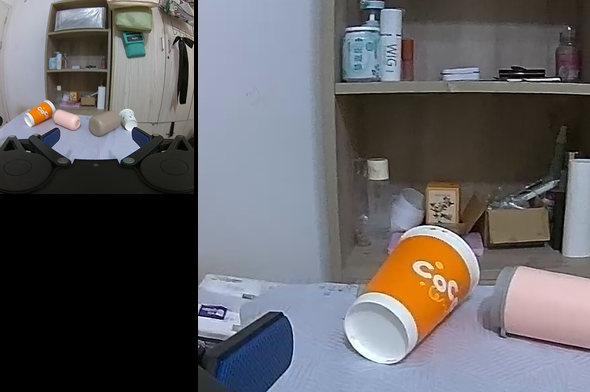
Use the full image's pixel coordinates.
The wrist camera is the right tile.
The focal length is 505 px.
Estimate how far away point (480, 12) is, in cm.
101.5
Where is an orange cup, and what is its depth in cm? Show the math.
Location: (414, 303)
Endpoints: (378, 270), (441, 322)
Span in the image = sqrt((441 - 378)**2 + (322 - 270)**2) = 82 px
Real span ~ 7.0 cm
Depth = focal length * real span / span in the image = 505 * 7.0 / 82 = 43.1 cm
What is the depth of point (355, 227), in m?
0.938
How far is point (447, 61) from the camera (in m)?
1.040
